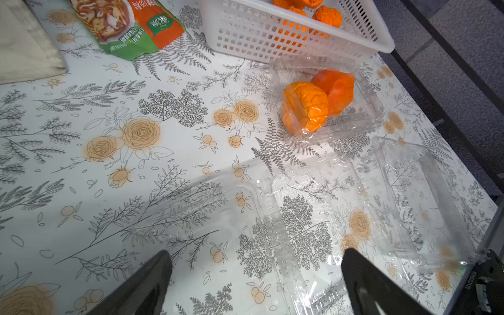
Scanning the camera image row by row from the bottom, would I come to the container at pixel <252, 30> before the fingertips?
No.
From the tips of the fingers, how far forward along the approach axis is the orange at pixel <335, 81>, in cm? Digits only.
22.8
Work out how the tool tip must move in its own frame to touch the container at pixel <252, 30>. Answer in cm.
0.2 to the left, 12.7 up, 25.4 forward
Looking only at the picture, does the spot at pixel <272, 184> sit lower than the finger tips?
No.
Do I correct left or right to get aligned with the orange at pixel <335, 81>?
right
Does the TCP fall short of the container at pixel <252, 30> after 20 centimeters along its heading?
Yes.
